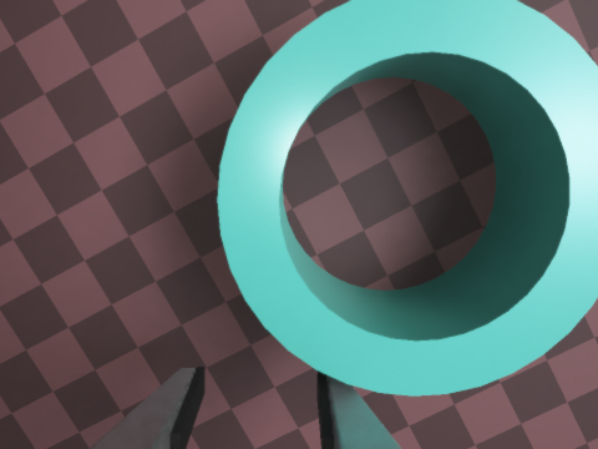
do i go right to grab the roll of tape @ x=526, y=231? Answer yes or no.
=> yes
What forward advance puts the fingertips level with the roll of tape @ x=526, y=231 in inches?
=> 0.3
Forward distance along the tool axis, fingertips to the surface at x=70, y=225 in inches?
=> 1.4
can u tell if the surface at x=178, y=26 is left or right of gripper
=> left
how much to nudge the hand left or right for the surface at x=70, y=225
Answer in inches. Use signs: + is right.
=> -2.8
